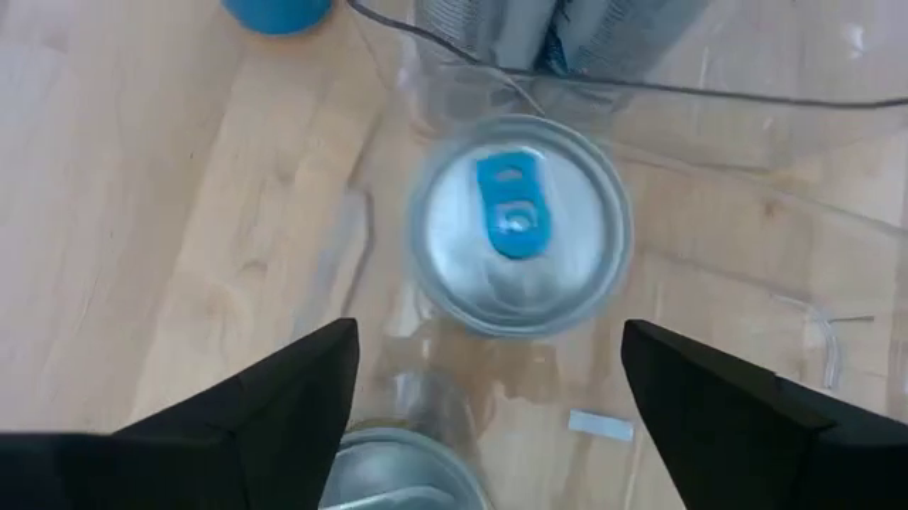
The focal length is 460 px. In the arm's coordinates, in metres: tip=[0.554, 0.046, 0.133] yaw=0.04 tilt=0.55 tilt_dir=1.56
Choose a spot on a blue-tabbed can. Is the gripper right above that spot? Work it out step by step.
Blue-tabbed can: at (518, 225)
Going straight down, the gripper lands at: (500, 339)
Gap right in the image: about 0.003 m
Gap up in the image: about 0.025 m
Image right, in the arm's axes = (cos(yaw), sin(yaw)) = (cos(0.04), sin(0.04)) = (0.999, 0.040)
Image up, in the arm's axes = (-sin(yaw), cos(yaw)) = (-0.040, 0.999)
Move = gap right * image right + gap up * image up = 0.003 * (0.999, 0.040) + 0.025 * (-0.040, 0.999) = (0.002, 0.025) m
Target = tip + move = (0.554, 0.046) + (0.002, 0.025) = (0.556, 0.071) m
Length of the move = sqrt(0.002^2 + 0.025^2) = 0.025 m
Lined up (within 0.02 m)? 0.025 >= 0.02, so no
